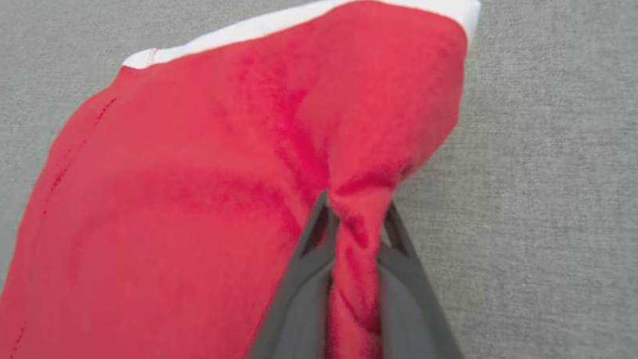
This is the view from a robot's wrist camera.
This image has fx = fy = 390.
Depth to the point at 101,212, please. 13.4 centimeters
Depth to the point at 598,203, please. 13.7 centimeters
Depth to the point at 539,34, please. 17.6 centimeters
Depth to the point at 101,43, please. 27.9 centimeters
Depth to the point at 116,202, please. 13.4 centimeters
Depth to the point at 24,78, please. 28.9 centimeters
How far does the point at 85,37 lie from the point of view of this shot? 29.0 centimeters
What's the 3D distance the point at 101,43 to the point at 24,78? 6.7 centimeters
